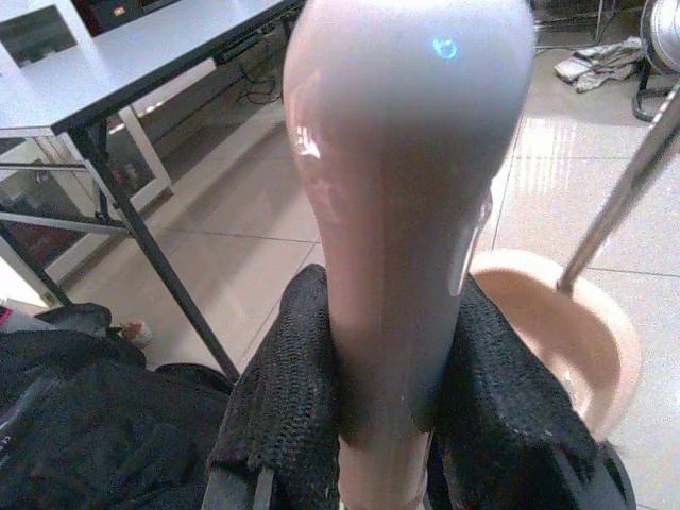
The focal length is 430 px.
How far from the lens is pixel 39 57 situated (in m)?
1.320

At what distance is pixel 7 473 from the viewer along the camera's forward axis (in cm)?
76.1

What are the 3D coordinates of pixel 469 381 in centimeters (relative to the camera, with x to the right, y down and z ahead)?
(1.8, 1.8, 6.1)

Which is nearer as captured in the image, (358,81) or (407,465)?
(358,81)

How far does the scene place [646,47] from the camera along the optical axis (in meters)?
1.345

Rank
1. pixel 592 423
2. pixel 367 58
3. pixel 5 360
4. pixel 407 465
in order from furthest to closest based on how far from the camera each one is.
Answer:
pixel 5 360 > pixel 592 423 > pixel 407 465 > pixel 367 58

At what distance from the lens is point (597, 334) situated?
1.542 ft

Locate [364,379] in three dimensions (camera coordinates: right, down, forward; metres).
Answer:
(0.003, 0.019, 0.068)

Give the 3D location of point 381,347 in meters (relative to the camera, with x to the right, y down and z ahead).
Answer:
(0.006, 0.014, 0.064)

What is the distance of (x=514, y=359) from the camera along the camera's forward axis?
2.43 inches

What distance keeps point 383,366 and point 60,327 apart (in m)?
1.197

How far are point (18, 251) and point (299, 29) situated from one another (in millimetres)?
1385

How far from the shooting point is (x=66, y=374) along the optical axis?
914mm

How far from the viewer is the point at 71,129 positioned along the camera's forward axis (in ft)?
2.015

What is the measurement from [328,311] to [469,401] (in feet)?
0.082

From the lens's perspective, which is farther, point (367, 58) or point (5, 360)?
point (5, 360)

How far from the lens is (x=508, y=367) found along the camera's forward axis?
61 millimetres

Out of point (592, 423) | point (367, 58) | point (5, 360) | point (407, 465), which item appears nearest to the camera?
point (367, 58)

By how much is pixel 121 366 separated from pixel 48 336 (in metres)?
0.158

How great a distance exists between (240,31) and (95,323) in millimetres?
762

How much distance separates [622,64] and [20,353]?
2031 millimetres

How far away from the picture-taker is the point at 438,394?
69mm

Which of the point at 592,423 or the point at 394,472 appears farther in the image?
the point at 592,423
